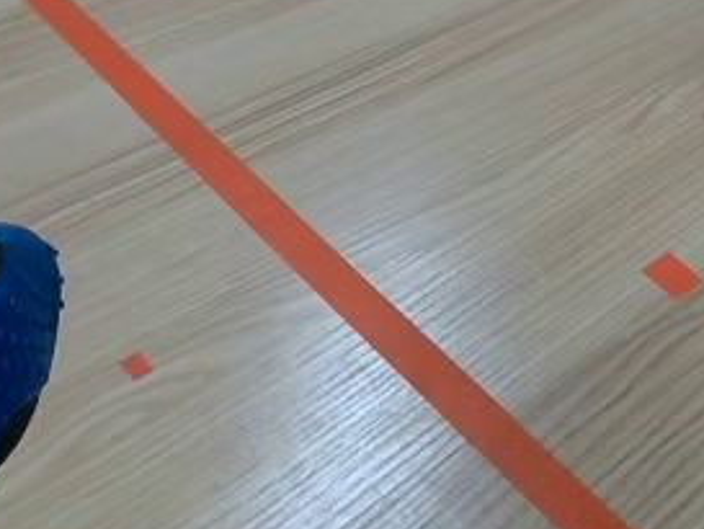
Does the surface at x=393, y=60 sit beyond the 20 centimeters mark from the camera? Yes
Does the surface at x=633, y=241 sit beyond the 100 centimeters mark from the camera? No
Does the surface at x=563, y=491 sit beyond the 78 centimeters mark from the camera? No
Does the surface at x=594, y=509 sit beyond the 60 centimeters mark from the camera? No
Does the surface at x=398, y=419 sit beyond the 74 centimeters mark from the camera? No
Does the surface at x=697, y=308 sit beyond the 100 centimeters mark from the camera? No
